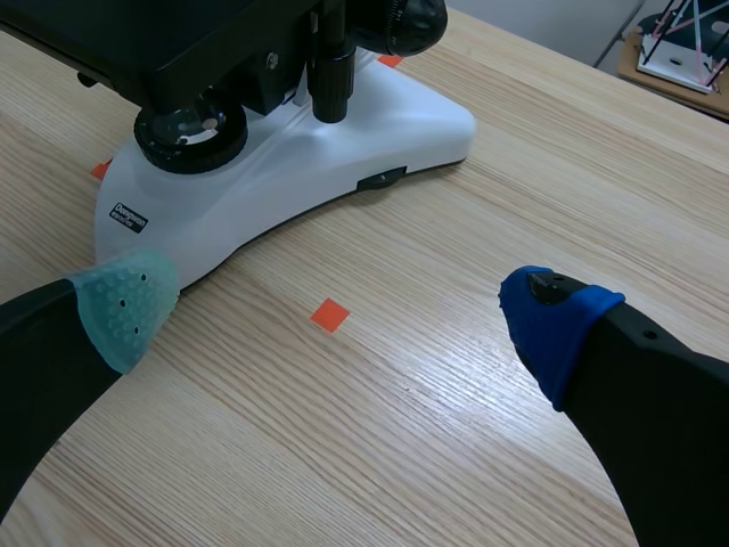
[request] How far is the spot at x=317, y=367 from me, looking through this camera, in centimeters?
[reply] about 28.4 centimeters
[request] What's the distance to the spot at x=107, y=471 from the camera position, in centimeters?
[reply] about 24.4 centimeters
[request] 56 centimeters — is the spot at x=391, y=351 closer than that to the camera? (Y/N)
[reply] Y
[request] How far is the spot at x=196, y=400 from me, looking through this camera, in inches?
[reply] about 10.5 inches
